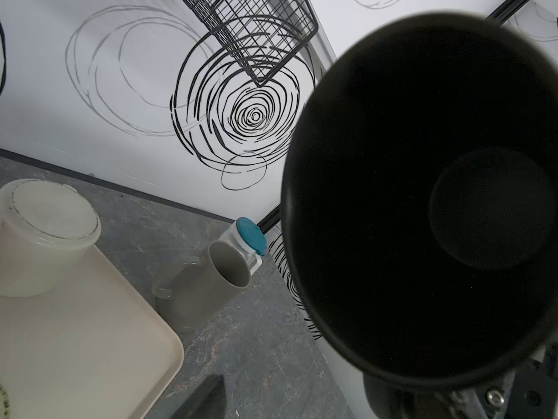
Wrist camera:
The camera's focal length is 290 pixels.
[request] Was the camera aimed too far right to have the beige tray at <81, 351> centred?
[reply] yes
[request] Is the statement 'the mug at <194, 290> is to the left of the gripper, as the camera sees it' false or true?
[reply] true
